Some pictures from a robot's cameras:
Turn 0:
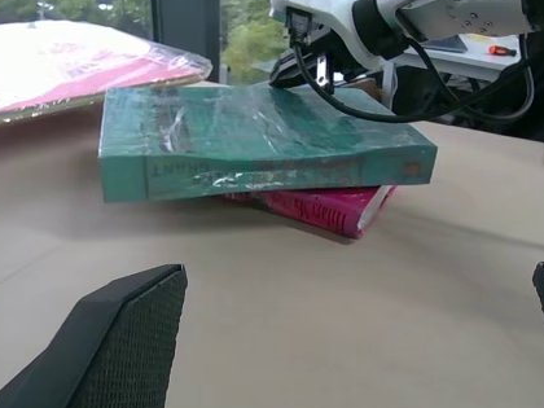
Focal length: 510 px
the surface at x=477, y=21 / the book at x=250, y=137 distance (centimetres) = 17.7
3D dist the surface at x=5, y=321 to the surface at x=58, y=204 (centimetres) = 14.0
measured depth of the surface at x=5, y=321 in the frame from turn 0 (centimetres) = 27.5
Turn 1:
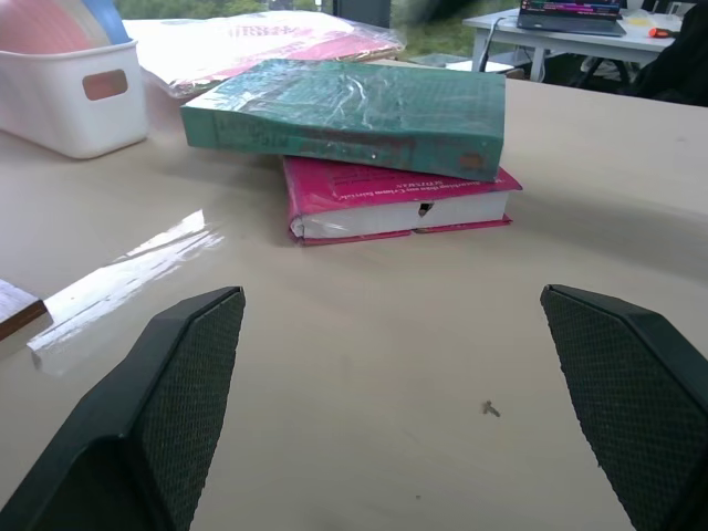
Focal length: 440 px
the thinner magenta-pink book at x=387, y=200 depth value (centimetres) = 27.2
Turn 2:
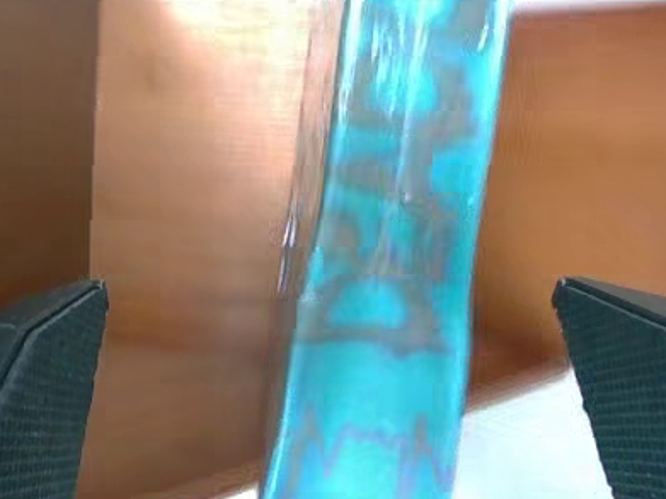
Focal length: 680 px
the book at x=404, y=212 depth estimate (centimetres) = 9.9
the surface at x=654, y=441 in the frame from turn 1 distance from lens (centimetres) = 6.6
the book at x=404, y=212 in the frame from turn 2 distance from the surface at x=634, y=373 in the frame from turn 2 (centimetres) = 3.7
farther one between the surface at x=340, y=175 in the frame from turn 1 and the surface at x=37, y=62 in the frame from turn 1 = surface at x=37, y=62 in the frame from turn 1
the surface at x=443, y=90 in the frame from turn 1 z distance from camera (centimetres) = 35.2
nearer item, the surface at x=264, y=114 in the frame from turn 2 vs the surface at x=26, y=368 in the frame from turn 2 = surface at x=26, y=368 in the frame from turn 2
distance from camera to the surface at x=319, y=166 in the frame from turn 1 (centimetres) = 30.5
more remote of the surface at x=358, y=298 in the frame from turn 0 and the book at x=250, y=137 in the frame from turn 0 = book at x=250, y=137 in the frame from turn 0
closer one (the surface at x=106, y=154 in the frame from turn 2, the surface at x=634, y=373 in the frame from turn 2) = surface at x=634, y=373 in the frame from turn 2
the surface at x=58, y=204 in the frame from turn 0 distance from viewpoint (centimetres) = 39.9
